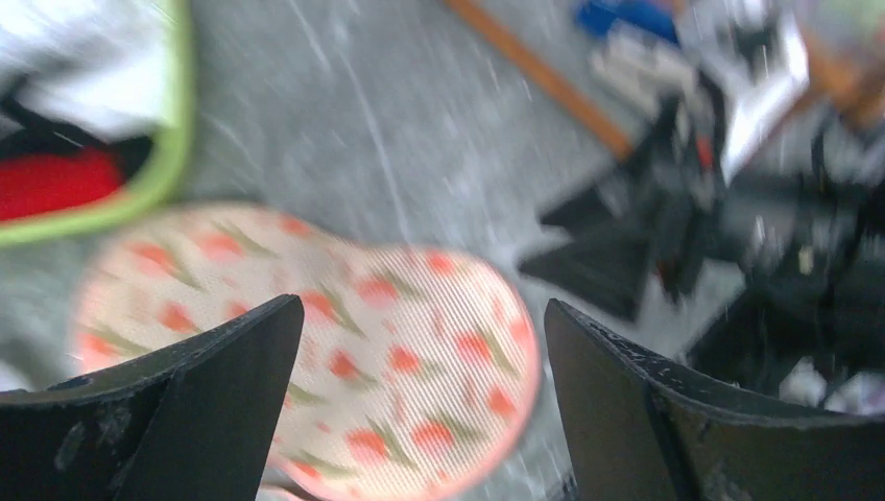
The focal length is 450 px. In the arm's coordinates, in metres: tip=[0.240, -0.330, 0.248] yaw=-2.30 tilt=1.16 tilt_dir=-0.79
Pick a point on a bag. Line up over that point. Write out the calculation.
Bag: at (407, 356)
Spot straight below the gripper: (396, 344)
Offset right in the picture ≈ 0.008 m
Offset up in the picture ≈ -0.008 m
Picture right, in the arm's axes = (cos(yaw), sin(yaw)) = (cos(-2.30), sin(-2.30)) = (-0.666, -0.746)
Picture up, in the arm's axes = (-sin(yaw), cos(yaw)) = (0.746, -0.666)
Move = offset right × picture right + offset up × picture up = 0.008 × (-0.666, -0.746) + (-0.008) × (0.746, -0.666) = (-0.011, -0.001) m
Target = tip + move = (0.240, -0.330) + (-0.011, -0.001) = (0.229, -0.331) m
Length of the move = √((-0.011)² + (-0.001)²) = 0.011 m
Lined up already (within 0.02 m)? 0.011 < 0.02, so yes
